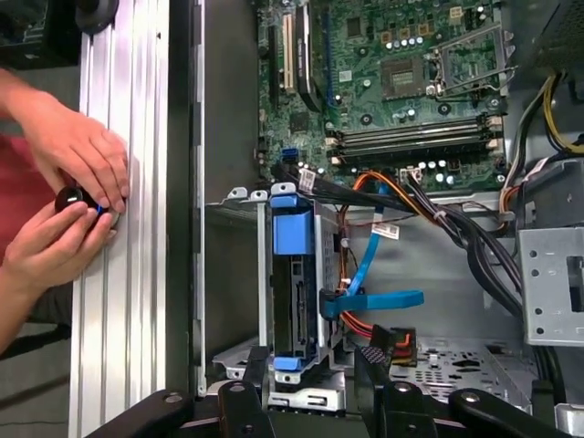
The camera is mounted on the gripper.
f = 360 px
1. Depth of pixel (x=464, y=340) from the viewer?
34 cm
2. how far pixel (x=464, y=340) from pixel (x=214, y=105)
31 cm
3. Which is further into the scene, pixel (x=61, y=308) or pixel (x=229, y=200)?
pixel (x=61, y=308)
